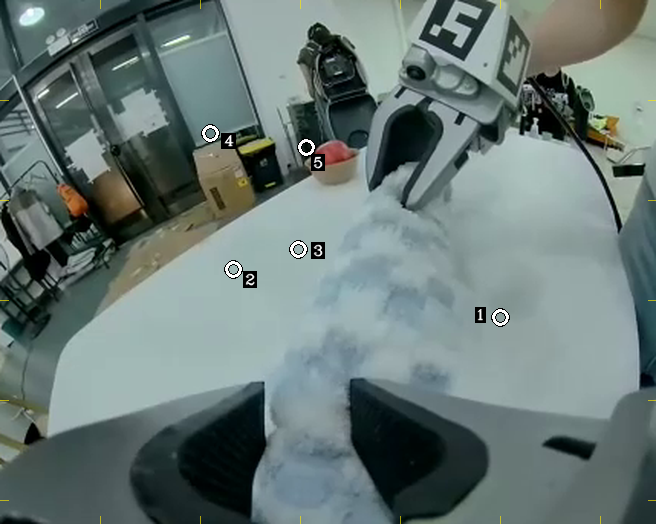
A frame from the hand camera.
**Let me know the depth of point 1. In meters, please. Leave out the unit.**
0.18

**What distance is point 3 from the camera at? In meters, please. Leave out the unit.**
0.30

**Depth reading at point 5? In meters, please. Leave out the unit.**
2.56

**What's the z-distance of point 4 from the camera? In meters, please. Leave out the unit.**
2.68

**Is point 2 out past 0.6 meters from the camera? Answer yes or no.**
no

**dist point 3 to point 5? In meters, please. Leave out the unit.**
2.63

